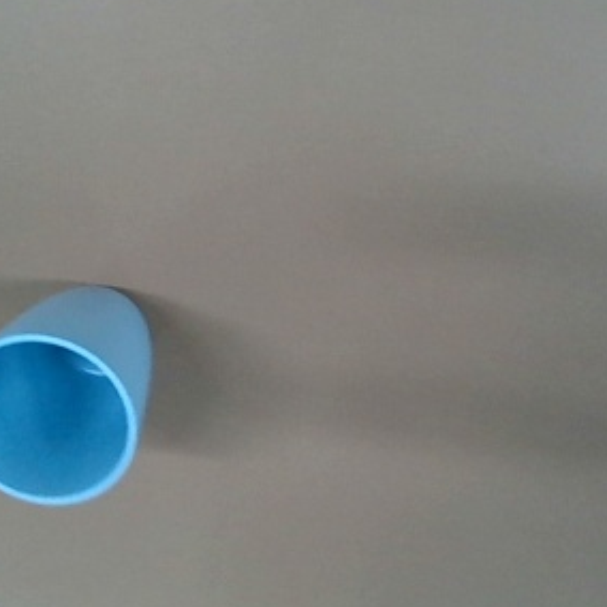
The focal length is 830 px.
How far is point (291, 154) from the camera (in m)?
0.396
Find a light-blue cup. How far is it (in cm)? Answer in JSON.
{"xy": [52, 394], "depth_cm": 41.3}
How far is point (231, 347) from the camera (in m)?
0.436
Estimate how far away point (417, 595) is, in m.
0.490
